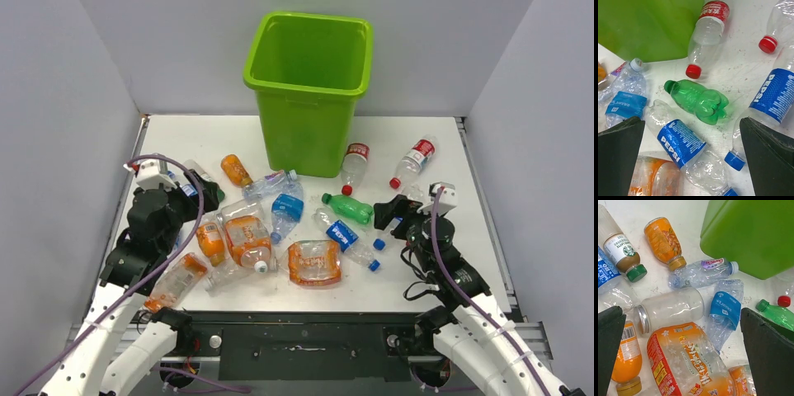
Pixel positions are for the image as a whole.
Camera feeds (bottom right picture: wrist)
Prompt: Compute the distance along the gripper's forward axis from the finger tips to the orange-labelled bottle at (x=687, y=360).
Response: About 29 mm, forward only.

